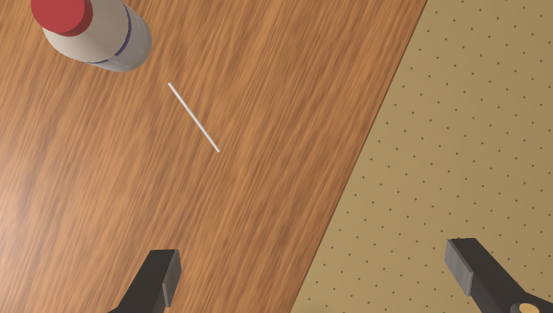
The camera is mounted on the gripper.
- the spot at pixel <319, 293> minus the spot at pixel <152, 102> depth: 27in.
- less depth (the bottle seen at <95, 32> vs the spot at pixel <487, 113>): The bottle seen at <95, 32>.
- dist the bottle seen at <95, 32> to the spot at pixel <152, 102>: 4in.
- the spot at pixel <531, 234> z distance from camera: 42in.
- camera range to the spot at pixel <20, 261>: 15in.
